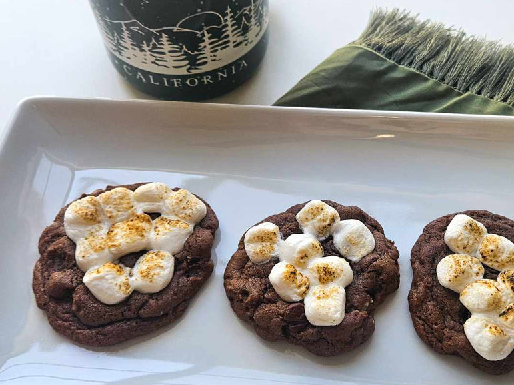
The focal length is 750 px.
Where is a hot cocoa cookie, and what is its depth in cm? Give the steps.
Pixel: (123, 261)
Edge pixels: (42, 309), (211, 208)
Size in the image = sqrt((211 - 42)^2 + (309 - 208)^2) = 197 px
Real size: about 9.1 cm
Depth = focal length * real size / size in the image = 750 * 9.1 / 197 = 34.6 cm
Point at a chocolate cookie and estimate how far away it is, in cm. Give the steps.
Pixel: (138, 304)
Edge pixels: (36, 300), (211, 268)
Size in the image = sqrt((211 - 36)^2 + (300 - 268)^2) = 178 px
Real size: about 8.1 cm
Depth = focal length * real size / size in the image = 750 * 8.1 / 178 = 34.1 cm
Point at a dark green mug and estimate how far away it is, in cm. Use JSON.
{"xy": [191, 10], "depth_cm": 35.5}
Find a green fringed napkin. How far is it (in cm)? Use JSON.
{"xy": [481, 85], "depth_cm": 42.8}
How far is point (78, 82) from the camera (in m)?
0.446
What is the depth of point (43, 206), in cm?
37.6
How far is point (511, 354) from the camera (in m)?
0.327
